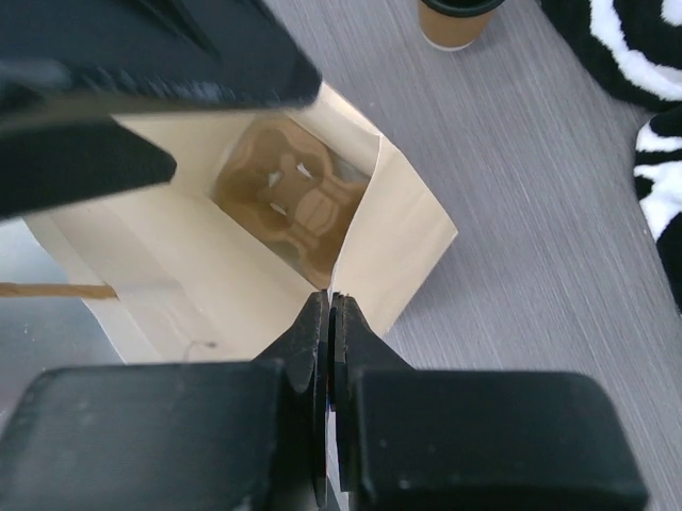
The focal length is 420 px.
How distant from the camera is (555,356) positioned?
0.399m

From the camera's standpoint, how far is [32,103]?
0.058m

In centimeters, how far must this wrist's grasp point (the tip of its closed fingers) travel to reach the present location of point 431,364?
29.4

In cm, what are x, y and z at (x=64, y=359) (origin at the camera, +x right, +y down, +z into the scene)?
(-31.0, 11.6, 46.0)

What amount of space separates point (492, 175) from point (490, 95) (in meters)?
0.079

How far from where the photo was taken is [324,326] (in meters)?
0.110

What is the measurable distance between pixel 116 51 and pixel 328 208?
11.23 inches

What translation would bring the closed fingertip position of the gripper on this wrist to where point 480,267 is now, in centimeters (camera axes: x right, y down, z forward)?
(13.8, -0.6, 26.0)

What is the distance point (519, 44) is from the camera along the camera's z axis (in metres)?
0.407

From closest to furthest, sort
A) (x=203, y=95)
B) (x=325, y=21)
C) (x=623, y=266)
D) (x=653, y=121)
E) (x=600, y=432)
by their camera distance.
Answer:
1. (x=600, y=432)
2. (x=203, y=95)
3. (x=653, y=121)
4. (x=623, y=266)
5. (x=325, y=21)

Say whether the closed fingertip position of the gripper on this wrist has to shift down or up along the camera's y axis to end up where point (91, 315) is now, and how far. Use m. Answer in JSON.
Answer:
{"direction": "down", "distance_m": 0.049}

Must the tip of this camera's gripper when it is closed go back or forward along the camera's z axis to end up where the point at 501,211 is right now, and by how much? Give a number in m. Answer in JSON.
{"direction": "forward", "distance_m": 0.258}

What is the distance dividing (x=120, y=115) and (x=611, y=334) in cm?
44.7

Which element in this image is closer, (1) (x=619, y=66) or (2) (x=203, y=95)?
(2) (x=203, y=95)

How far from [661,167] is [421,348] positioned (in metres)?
0.270

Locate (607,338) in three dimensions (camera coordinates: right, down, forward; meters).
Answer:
(0.253, 0.079, 0.394)

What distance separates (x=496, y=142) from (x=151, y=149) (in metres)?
0.338

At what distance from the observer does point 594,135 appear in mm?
397

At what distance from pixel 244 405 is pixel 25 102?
0.178 ft

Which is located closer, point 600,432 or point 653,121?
point 600,432

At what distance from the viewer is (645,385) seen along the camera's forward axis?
1.277ft

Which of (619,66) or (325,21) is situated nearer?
(619,66)

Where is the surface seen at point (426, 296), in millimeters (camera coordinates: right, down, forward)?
(83, 41, 415)

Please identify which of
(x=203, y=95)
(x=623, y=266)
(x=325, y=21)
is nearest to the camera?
(x=203, y=95)

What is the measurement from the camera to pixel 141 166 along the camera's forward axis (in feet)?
0.542

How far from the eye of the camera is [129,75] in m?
0.072

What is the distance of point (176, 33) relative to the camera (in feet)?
0.273
